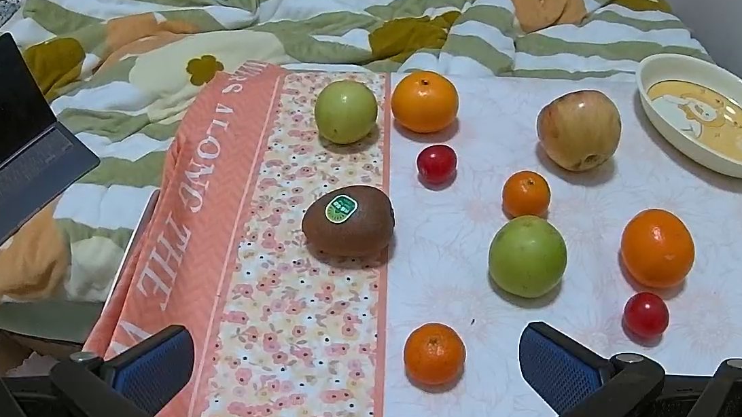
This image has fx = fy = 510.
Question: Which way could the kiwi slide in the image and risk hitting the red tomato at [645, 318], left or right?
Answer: right

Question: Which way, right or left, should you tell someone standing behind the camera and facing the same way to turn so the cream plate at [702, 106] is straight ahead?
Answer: right

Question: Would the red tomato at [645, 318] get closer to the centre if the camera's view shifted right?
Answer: yes

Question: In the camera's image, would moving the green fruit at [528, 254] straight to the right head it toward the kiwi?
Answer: no

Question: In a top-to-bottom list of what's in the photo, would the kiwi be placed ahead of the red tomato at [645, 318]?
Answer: yes

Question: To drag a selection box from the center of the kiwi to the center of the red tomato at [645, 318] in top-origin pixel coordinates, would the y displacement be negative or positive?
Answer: positive

